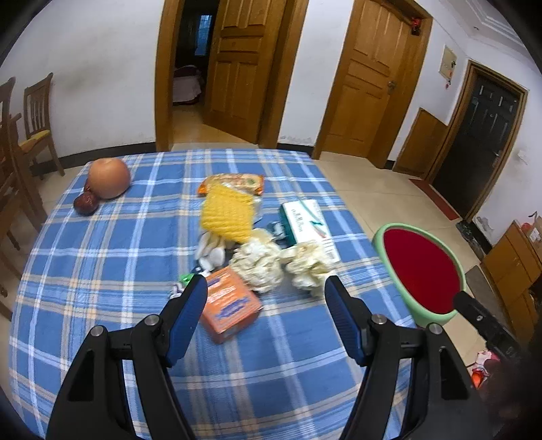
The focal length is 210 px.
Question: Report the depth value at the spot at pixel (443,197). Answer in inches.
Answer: 81.8 in

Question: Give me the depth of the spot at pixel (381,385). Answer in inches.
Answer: 1.6 in

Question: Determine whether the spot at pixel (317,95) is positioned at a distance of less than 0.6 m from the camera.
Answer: no

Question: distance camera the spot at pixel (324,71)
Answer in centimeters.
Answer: 124.5 cm

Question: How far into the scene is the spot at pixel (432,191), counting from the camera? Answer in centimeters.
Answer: 209.7 cm

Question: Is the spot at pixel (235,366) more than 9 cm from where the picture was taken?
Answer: yes

